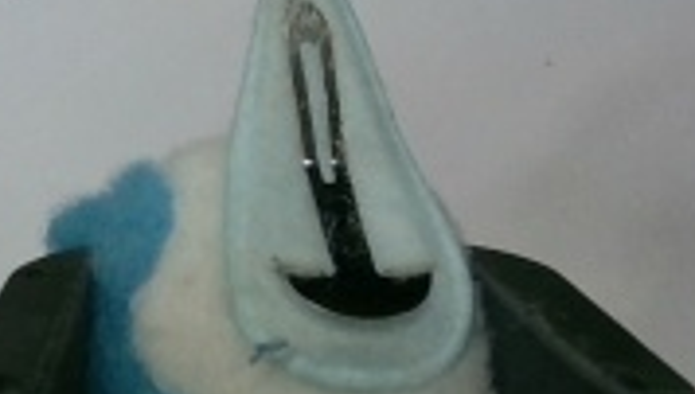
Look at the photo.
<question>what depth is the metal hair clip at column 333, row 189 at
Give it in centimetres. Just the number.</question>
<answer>8.9</answer>
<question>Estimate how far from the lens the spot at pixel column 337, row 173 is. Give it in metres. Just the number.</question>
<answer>0.091</answer>
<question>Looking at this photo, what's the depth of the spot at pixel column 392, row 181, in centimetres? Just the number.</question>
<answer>9.3</answer>
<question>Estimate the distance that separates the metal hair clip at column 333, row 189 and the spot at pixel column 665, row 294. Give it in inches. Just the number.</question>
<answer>11.6</answer>
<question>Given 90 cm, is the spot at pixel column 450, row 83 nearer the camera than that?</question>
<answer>yes</answer>
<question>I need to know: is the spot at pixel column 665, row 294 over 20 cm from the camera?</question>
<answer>yes</answer>
